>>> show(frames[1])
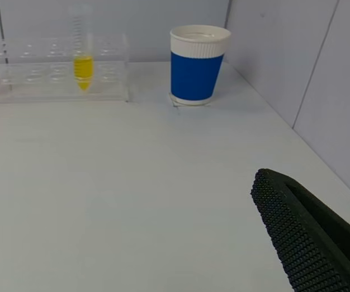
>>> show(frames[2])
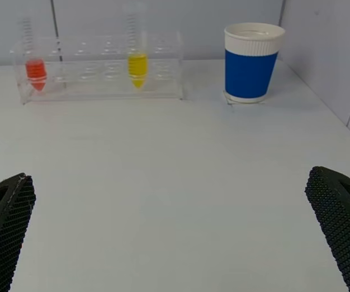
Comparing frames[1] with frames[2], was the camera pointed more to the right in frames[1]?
yes

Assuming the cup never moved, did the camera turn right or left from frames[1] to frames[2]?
left

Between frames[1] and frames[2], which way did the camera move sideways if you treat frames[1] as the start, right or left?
left

